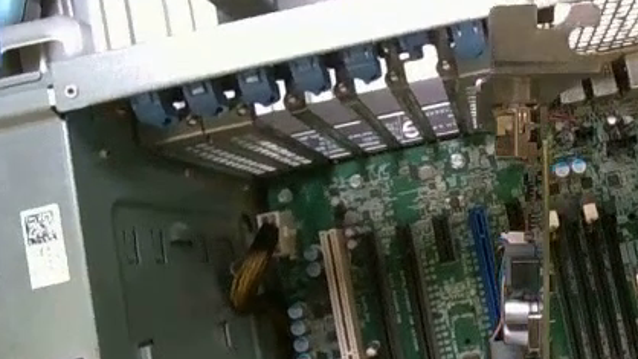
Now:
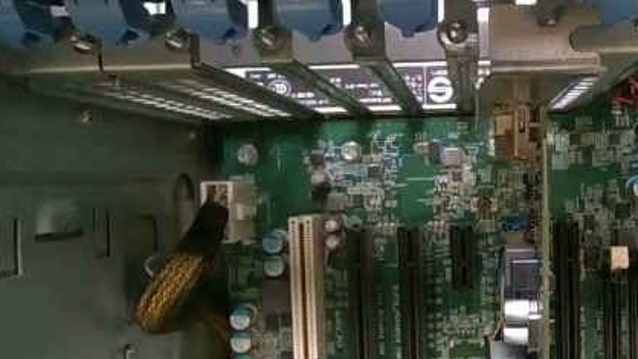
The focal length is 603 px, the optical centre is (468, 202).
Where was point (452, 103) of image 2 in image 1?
[420, 136]
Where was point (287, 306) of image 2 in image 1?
[327, 297]
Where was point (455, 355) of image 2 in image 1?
[452, 314]
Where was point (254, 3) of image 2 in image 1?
[282, 81]
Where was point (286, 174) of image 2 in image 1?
[313, 205]
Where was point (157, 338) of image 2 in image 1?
[242, 318]
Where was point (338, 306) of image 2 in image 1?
[363, 292]
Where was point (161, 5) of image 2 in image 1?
[232, 92]
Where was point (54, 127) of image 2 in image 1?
[172, 178]
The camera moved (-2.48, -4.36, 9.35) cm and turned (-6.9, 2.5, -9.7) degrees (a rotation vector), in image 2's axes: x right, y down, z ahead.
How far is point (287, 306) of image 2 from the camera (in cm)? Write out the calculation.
Same point in image 1: (327, 297)
Lens distortion: small
With the camera's turn undone = (327, 297) rotated by (6.9, -2.5, 9.7) degrees = (293, 197)
Disparity in y = 197 - 306 = -109 px
Pixels from centre = 197 - 202 = -5 px
Depth = (focal length · move down - pixels from centre · move ahead) / disparity = (603 · (-4.36) - (-5) · 9.35) / (-109) = (-2629.08 - (-46.75)) / (-109) = -2582.33 / (-109) = 23.7 cm
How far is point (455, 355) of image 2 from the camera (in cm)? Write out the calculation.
Same point in image 1: (452, 314)
Lens distortion: small
With the camera's turn undone = (452, 314) rotated by (6.9, -2.5, 9.7) degrees = (414, 234)
Disparity in y = 234 - 355 = -121 px
Pixels from centre = 234 - 202 = 32 px
Depth = (focal length · move down - pixels from centre · move ahead) / disparity = (603 · (-4.36) - 32 · 9.35) / (-121) = (-2629.08 - 299.2) / (-121) = -2928.28 / (-121) = 24.2 cm
